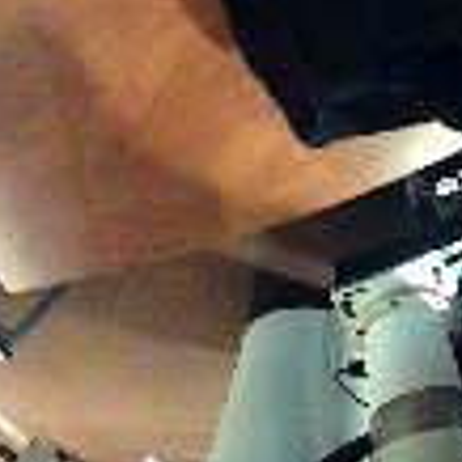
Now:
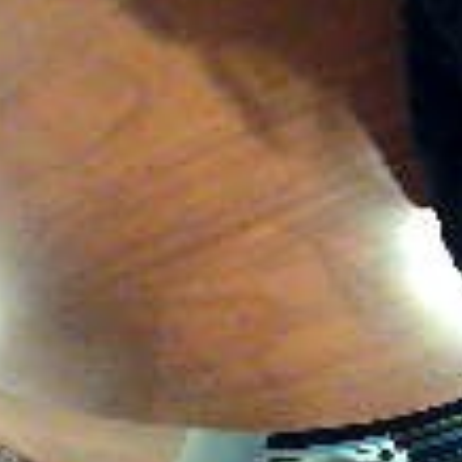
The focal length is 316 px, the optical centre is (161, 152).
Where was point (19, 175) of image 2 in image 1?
[172, 20]
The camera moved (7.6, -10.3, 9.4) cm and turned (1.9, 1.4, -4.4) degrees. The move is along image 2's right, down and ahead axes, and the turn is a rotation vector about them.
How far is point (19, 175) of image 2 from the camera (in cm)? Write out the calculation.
Same point in image 1: (172, 20)
Lens distortion: too large to triangulate
Depth: about 14.0 cm
